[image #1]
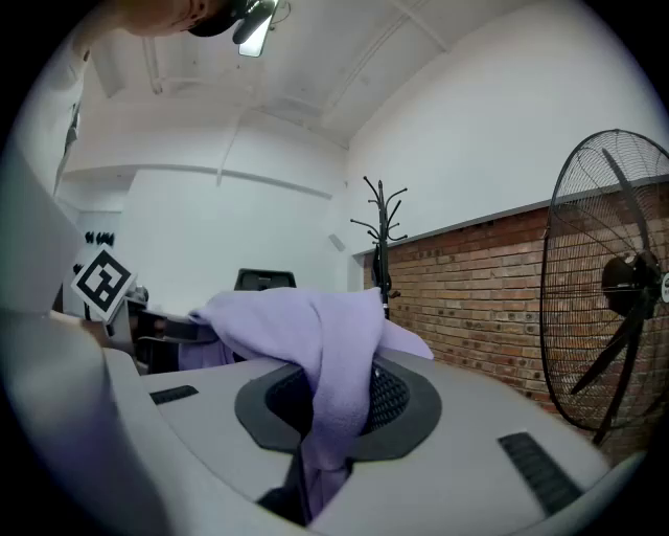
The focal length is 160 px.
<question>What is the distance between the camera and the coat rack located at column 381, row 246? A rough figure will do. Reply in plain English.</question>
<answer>About 86 cm from the camera.</answer>
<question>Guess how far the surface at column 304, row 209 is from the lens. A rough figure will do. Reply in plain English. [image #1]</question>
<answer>163 cm.</answer>
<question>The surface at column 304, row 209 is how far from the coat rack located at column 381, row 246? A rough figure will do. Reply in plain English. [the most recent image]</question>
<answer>110 cm or so.</answer>
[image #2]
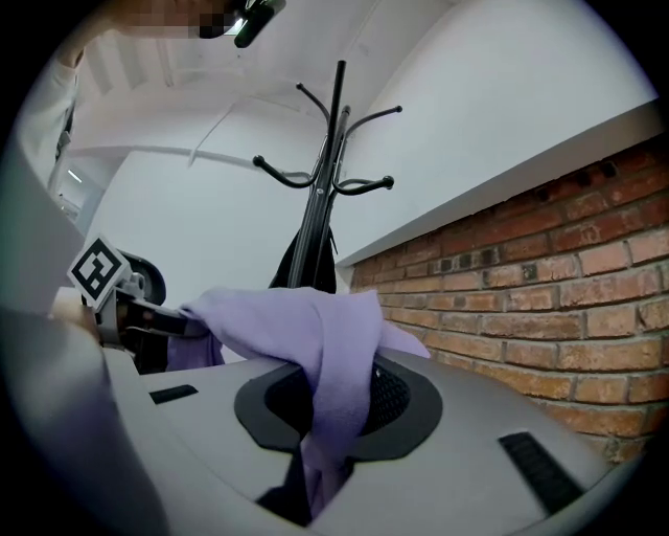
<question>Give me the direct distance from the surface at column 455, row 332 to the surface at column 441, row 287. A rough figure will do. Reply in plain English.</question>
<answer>Straight line: 14 cm.</answer>
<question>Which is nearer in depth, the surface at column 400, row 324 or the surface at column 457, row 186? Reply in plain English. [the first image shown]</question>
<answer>The surface at column 457, row 186, by the look of it.</answer>
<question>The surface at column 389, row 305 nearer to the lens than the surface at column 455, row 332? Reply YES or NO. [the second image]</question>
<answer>NO</answer>
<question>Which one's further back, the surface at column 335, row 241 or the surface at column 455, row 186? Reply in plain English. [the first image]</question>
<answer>The surface at column 335, row 241 sits farther back.</answer>
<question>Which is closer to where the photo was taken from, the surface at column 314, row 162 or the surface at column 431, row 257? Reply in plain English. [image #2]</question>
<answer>That would be the surface at column 431, row 257.</answer>
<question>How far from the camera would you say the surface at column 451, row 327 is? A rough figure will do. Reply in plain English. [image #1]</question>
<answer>The depth is 83 cm.</answer>
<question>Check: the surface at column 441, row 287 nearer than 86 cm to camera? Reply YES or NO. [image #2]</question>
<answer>YES</answer>
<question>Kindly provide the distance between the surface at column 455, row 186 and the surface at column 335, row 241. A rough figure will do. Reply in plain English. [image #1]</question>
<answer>Roughly 123 cm.</answer>
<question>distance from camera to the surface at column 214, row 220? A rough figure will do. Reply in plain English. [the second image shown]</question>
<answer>The depth is 98 cm.</answer>
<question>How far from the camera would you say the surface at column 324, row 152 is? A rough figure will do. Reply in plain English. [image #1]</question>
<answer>176 cm.</answer>
